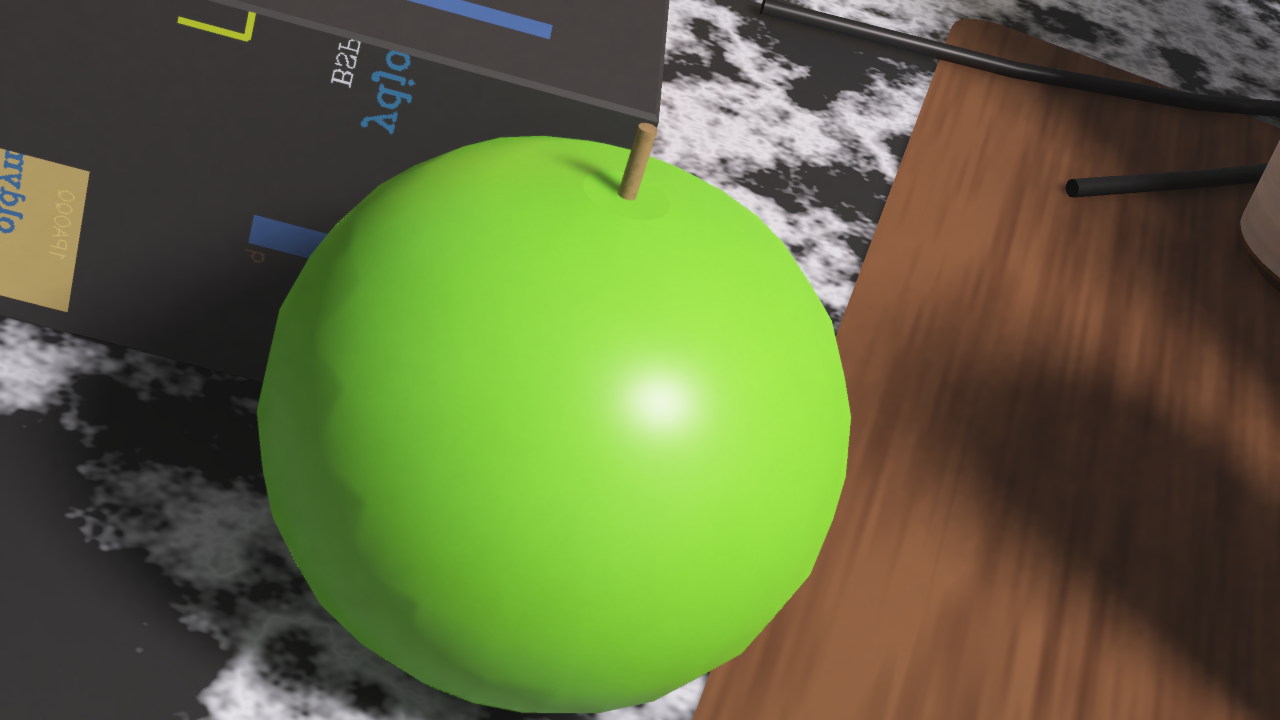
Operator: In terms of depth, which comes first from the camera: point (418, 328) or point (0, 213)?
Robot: point (418, 328)
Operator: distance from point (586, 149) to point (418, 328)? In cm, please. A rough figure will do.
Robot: about 4 cm
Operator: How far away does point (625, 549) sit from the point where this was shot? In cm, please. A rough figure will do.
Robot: about 27 cm
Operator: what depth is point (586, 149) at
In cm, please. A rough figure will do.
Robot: about 30 cm
